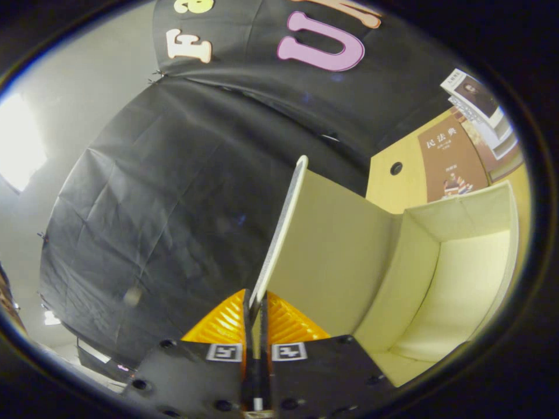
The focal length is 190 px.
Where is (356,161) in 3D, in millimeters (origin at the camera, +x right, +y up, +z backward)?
(361, 256, -820)

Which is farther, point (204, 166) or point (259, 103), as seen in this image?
point (259, 103)

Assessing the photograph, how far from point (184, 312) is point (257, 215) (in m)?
0.50

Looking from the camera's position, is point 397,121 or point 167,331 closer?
point 167,331

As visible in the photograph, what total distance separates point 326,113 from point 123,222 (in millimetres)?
979

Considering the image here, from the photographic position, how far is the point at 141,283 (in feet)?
1.70

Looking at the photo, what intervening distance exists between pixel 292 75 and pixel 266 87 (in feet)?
0.46

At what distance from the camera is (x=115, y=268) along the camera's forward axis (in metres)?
0.50

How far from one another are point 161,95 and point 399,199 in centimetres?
118.3

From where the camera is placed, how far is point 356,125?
709 mm

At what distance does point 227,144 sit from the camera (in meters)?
0.70

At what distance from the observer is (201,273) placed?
1.903 ft

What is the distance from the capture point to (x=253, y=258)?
24.71 inches

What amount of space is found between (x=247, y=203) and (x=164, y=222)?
313mm

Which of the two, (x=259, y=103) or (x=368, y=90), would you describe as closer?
(x=368, y=90)

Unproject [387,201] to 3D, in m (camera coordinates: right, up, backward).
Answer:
(0.336, 0.031, -0.526)

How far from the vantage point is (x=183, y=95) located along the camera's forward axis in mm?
716

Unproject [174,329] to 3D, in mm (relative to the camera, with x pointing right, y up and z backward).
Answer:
(-380, -525, -503)

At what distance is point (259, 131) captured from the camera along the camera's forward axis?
745 mm

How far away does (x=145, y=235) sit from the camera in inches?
22.14

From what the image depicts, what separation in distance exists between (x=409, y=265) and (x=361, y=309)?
9.8 cm
